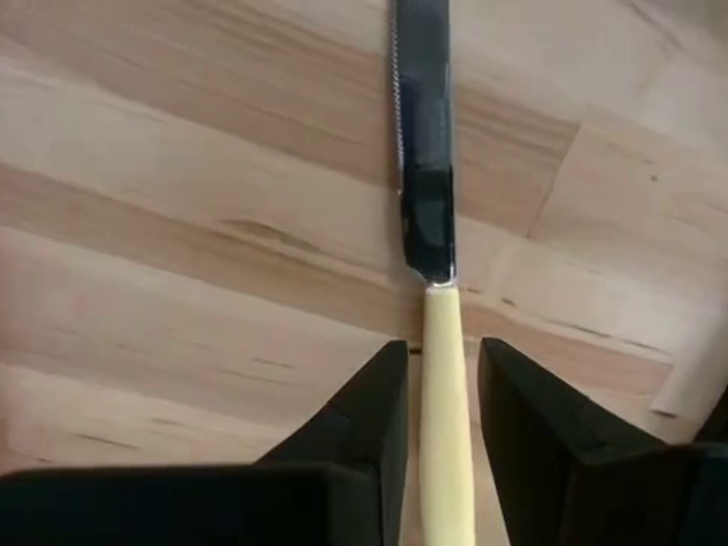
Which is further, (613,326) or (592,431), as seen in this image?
(613,326)

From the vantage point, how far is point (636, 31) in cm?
13.9

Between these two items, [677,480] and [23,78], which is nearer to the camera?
[677,480]

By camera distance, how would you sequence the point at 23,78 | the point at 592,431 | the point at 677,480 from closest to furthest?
the point at 677,480 → the point at 592,431 → the point at 23,78

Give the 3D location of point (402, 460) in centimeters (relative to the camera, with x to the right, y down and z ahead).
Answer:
(0.7, 3.3, 8.5)

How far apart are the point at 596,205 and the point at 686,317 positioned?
0.06 m

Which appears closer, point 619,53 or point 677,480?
point 677,480

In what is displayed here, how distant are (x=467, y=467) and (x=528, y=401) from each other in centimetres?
11.1

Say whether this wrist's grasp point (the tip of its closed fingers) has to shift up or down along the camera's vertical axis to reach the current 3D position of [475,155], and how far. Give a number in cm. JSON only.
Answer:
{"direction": "up", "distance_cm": 5.4}

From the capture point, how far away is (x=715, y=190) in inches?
6.18

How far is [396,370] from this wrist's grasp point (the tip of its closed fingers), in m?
0.02

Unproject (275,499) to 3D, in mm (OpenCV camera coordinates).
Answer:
(-6, 16, 36)

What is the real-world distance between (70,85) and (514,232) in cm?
13.2

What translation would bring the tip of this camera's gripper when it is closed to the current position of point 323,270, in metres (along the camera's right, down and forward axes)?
(-0.030, -0.020, 0.046)

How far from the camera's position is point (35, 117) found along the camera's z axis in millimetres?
134

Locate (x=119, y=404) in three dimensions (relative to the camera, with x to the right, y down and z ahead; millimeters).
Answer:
(-78, 42, 162)

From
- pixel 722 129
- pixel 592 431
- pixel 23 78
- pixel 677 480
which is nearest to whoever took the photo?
pixel 677 480

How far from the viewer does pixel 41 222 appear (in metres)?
0.14

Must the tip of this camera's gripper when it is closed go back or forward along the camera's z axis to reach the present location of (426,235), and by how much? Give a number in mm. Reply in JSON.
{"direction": "forward", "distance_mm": 42}

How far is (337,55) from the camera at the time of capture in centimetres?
13.5

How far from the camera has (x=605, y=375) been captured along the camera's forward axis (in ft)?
0.58

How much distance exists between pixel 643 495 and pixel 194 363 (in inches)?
5.57

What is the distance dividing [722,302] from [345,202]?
0.14m

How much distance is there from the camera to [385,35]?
0.442 feet

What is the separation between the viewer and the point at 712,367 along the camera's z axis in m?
0.18

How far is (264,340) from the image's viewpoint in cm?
16.0
